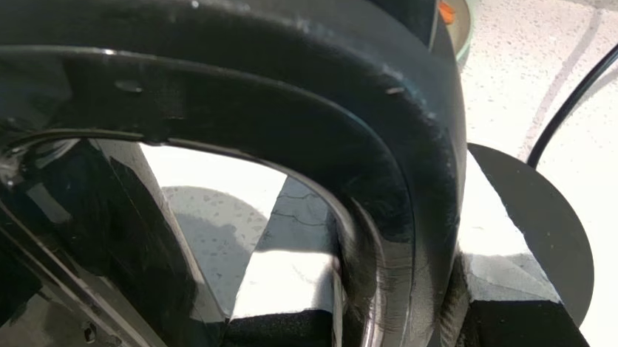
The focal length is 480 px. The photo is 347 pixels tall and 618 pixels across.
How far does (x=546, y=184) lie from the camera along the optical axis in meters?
0.285

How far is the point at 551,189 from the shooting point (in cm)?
28.3

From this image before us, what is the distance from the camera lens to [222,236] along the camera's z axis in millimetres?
292

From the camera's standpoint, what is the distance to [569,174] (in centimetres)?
31.3

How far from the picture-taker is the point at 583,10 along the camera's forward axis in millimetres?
396

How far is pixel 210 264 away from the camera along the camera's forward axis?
0.930ft

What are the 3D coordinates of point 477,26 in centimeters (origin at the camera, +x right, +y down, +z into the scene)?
(14.6, -12.7, 40.8)

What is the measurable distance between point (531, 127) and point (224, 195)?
22.3 centimetres

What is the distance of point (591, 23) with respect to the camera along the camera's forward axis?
39.4 cm

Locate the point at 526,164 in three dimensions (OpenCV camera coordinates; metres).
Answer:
(0.149, -0.006, 0.319)

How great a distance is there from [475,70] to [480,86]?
0.058 feet

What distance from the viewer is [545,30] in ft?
1.310

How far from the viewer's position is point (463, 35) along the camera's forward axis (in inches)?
14.63

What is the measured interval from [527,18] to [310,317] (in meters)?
0.409

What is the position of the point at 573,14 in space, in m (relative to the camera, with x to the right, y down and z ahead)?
(0.228, -0.137, 0.398)

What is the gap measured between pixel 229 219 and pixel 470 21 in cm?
24.5
